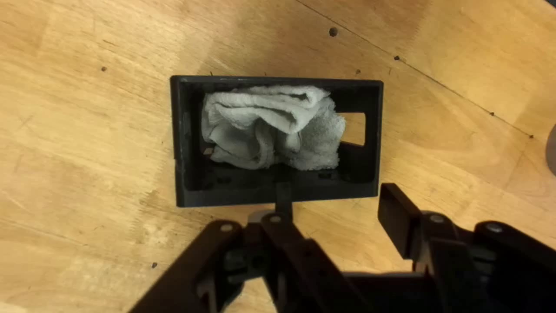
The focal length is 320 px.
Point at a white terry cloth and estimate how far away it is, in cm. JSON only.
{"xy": [259, 128], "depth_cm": 24.9}
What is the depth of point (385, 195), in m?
0.16
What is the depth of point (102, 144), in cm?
30.1
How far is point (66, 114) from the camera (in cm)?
29.1
